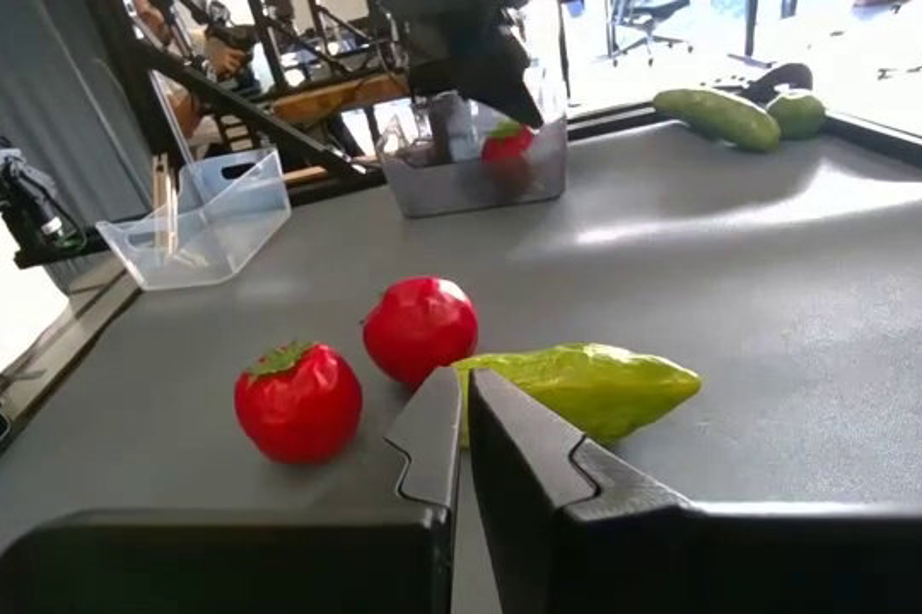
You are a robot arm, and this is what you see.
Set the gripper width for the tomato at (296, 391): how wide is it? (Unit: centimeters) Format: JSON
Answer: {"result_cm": 6.4}
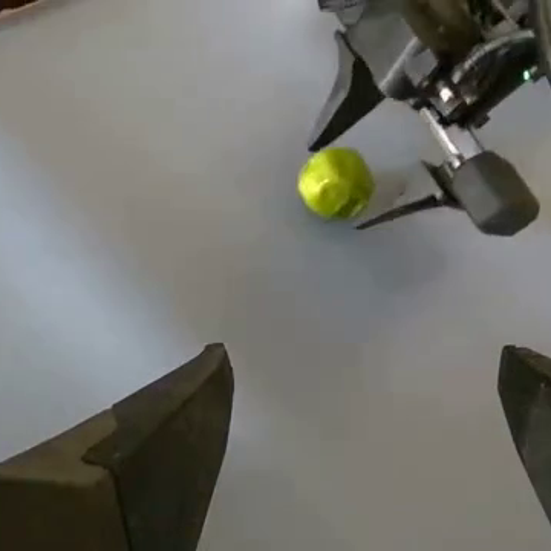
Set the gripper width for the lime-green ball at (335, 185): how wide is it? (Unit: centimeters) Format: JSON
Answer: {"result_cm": 5.0}
